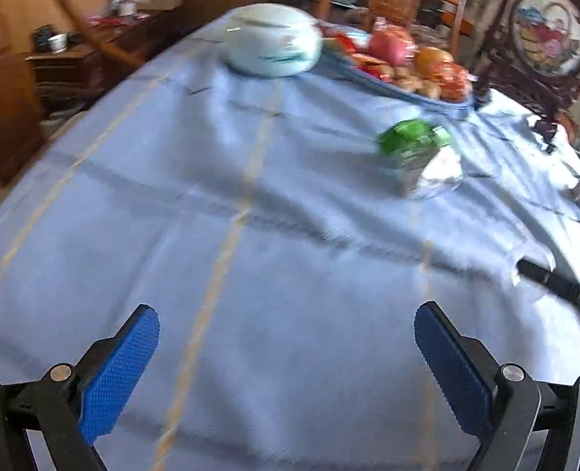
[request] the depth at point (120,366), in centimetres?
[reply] 7.7cm
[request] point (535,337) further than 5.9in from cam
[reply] Yep
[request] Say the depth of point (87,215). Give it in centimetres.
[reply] 20.1cm
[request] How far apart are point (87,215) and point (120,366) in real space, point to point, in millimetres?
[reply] 169mm
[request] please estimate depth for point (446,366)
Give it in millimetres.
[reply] 82mm
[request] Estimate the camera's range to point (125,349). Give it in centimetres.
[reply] 8.2cm
